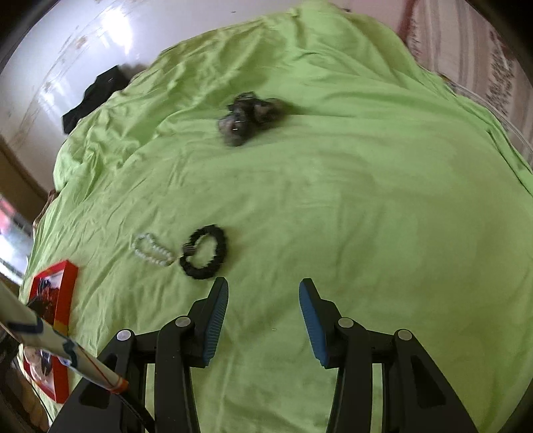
[request] Width across the black scrunchie at x=204, y=272, please. In inches, please. Leave out the unit.
[reply] 2.2
